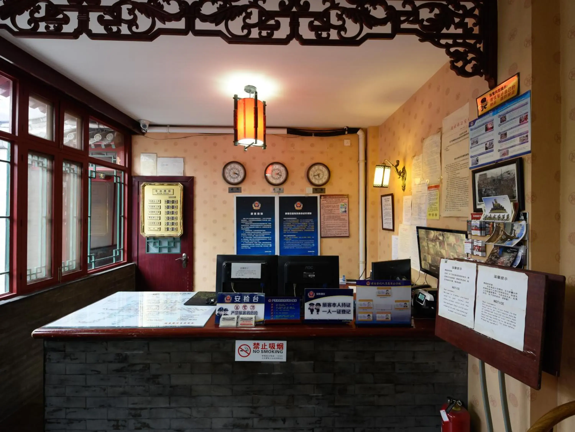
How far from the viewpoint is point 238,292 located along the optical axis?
2299 millimetres

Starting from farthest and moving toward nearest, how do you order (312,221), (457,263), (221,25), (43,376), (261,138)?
1. (312,221)
2. (261,138)
3. (221,25)
4. (43,376)
5. (457,263)

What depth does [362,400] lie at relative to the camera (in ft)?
6.45

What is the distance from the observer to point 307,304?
1989 millimetres

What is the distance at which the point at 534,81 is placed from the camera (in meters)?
1.52

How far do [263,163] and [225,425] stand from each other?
3.46 meters

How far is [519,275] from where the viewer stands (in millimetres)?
1273

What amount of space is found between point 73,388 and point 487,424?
92.8 inches

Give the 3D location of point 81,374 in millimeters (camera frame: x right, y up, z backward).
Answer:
(-1278, -985, -1938)

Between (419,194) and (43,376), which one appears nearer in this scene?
(43,376)

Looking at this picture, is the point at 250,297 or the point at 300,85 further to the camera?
the point at 300,85

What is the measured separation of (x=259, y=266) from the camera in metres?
2.38

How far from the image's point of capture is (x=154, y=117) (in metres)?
4.30

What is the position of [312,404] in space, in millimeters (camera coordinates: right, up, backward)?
(155, -1179, -1960)

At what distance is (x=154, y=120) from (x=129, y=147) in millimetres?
598

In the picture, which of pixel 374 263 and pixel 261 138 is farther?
pixel 261 138

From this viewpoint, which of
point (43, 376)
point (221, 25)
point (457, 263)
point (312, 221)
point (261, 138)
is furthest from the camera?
point (312, 221)

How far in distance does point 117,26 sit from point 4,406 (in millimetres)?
3040

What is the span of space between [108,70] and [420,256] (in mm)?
3448

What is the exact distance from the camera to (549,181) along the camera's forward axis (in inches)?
60.0

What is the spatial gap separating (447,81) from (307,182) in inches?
93.1

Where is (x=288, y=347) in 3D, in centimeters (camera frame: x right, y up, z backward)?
(1, -83, -196)

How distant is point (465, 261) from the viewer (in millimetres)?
1564
